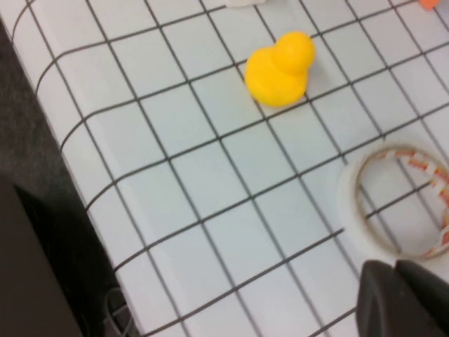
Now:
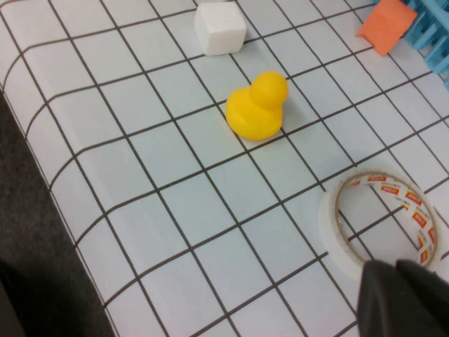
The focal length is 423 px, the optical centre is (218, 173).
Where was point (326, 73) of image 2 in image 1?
[361, 29]
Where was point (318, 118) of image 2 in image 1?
[347, 81]
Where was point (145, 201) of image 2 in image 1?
[155, 171]
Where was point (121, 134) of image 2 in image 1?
[131, 97]
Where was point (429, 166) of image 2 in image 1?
out of view
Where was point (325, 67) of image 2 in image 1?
[361, 22]
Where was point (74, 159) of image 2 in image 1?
[83, 123]
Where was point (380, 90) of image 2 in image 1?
[419, 51]
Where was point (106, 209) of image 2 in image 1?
[115, 177]
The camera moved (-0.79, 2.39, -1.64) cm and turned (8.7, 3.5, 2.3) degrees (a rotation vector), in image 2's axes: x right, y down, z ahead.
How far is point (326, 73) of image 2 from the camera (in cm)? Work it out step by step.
In image 1: (361, 29)
Lens distortion: small
Without the rotation = (361, 29) rotated by (-8.7, -3.5, -2.3) degrees = (324, 95)
Disparity in y = 95 − 73 = 22 px
Pixels from centre = 95 − 173 = -78 px
Depth = (focal length × move down − pixels from centre × move ahead) / disparity = (423 × 2.39 − (-78) × (-1.64)) / 22 = (1010.97 − 127.92) / 22 = 883.05 / 22 = 40.1 cm
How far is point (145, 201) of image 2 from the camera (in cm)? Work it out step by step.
In image 1: (155, 171)
Lens distortion: small
Without the rotation = (155, 171) rotated by (-8.7, -3.5, -2.3) degrees = (129, 239)
Disparity in y = 239 − 201 = 38 px
Pixels from centre = 239 − 173 = 66 px
Depth = (focal length × move down − pixels from centre × move ahead) / disparity = (423 × 2.39 − 66 × (-1.64)) / 38 = (1010.97 − (-108.24)) / 38 = 1119.21 / 38 = 29.5 cm
